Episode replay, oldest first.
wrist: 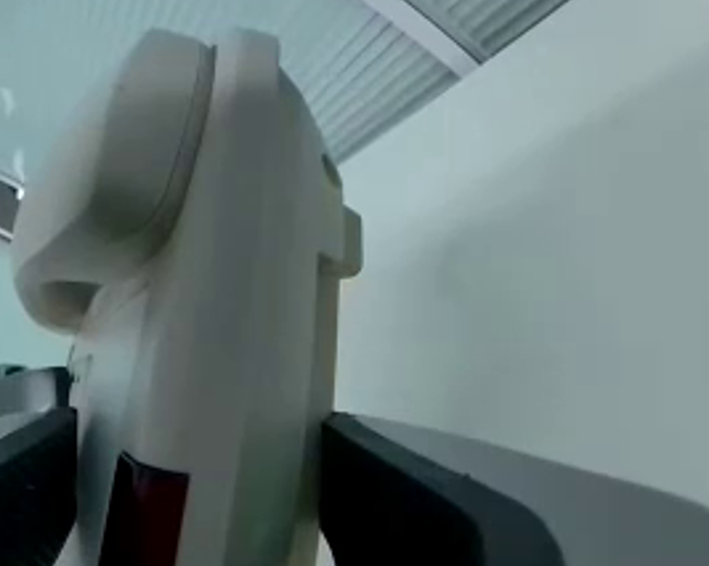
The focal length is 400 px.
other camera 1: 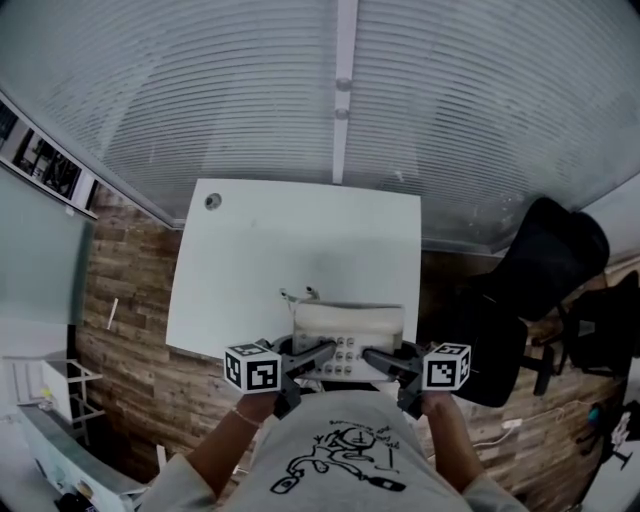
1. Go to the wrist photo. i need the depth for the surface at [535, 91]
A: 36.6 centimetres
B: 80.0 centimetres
A
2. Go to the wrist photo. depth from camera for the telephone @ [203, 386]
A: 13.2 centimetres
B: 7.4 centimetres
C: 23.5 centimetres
B
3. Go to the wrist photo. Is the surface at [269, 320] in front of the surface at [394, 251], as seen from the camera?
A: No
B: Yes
B
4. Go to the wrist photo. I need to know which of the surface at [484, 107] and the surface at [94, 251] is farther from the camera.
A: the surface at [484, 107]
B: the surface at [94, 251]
A
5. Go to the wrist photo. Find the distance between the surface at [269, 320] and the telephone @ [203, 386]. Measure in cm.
1.9 centimetres
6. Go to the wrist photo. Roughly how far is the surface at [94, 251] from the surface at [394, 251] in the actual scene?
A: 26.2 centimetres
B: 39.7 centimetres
B
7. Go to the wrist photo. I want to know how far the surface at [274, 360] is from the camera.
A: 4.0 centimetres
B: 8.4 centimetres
B
